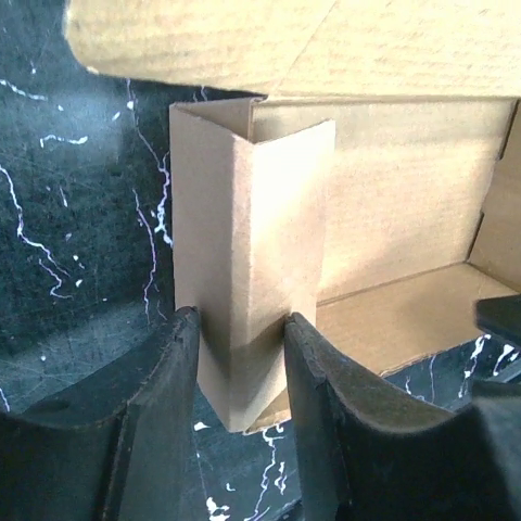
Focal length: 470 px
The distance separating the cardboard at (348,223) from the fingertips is 3.1 inches.
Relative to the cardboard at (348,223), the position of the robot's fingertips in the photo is lower.
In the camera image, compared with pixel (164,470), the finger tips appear higher.
